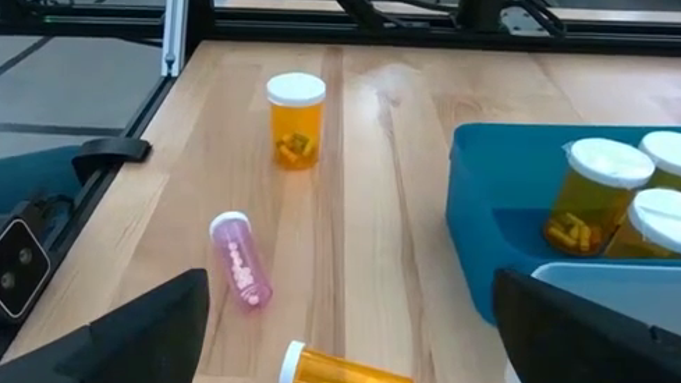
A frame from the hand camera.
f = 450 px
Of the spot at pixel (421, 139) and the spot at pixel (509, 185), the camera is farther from the spot at pixel (421, 139).
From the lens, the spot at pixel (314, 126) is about 0.36 m away.
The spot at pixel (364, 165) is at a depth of 0.38 m.
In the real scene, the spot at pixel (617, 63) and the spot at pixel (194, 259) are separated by 0.56 m, point to point.
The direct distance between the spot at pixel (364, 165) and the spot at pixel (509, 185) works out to 0.11 m.
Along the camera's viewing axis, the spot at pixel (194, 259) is 0.29 m out.
